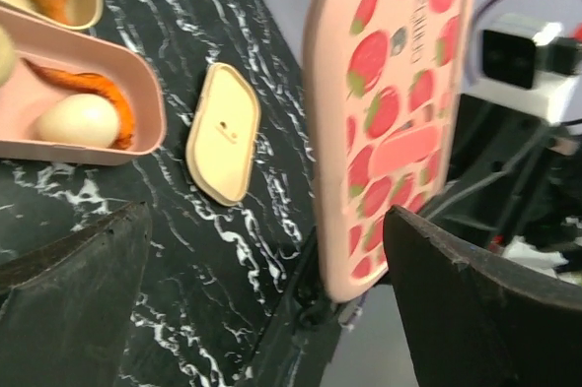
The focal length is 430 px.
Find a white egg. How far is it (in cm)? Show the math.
Pixel: (80, 122)
Endpoints: (42, 115), (119, 124)
Size in pixels = √((119 - 42)² + (124 - 115)²) = 78 px
Actual size ≈ 5.7 cm
Depth = focal length · actual size / size in pixels = 430 · 5.7 / 78 = 31.4 cm
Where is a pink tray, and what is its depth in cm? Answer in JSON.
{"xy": [10, 112], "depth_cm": 31.9}
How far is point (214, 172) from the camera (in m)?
0.483
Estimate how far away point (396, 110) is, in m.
0.174
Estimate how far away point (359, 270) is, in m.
0.215
